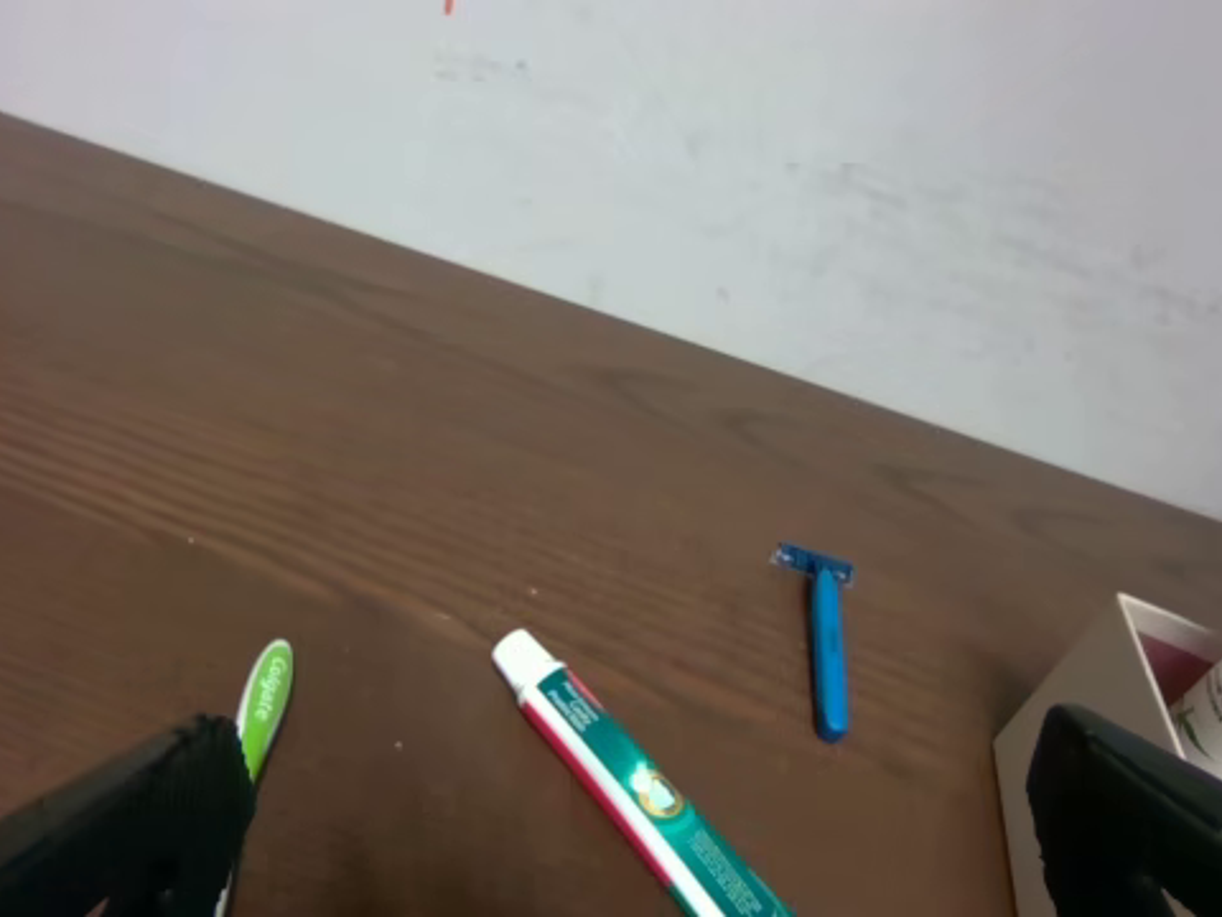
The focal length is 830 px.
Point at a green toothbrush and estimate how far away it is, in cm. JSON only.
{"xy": [266, 696], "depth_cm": 26.1}
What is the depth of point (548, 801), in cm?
27.2
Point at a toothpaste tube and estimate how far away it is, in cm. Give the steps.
Pixel: (696, 864)
Edges: (608, 811), (655, 768)
Size in the image = sqrt((655 - 608)^2 + (811 - 768)^2) = 64 px
Physical size ≈ 2.0 cm
Distance from the camera = focal length * physical size / size in the image = 830 * 2.0 / 64 = 25.9 cm
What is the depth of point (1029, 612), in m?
0.452
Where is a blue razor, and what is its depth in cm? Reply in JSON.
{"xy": [826, 569], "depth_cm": 39.7}
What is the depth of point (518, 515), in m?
0.390
